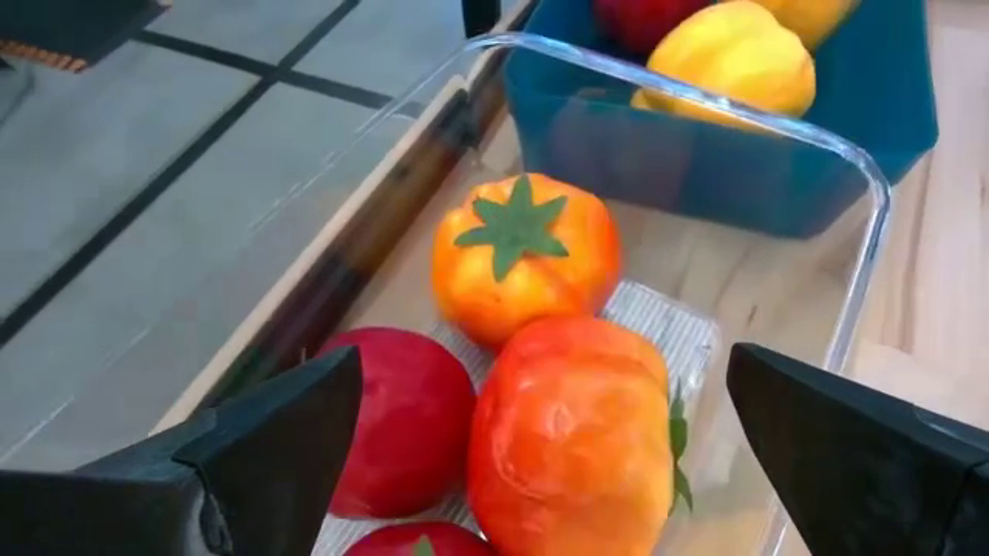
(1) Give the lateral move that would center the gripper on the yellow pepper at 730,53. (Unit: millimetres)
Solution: 96 millimetres right, approximately.
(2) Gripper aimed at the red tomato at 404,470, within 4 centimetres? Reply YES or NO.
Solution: NO.
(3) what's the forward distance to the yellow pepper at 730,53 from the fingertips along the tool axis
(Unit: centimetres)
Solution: 15.5 centimetres along the approach axis.
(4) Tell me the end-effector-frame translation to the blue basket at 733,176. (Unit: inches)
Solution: It's 3.9 inches right, 0.9 inches up and 5.5 inches forward.
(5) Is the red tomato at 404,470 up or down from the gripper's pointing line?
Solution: For pointing at the red tomato at 404,470, the required vertical shift in the tool frame is down.
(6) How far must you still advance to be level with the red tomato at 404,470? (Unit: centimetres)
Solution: The red tomato at 404,470: 2.8 centimetres.
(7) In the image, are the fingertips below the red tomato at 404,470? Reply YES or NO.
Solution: NO.
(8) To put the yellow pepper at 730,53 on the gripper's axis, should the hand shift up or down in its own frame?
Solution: Go up.
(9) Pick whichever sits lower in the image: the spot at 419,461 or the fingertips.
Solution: In the image, the spot at 419,461 appears lower than the fingertips.
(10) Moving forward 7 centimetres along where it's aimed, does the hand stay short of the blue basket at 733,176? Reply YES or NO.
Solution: YES.
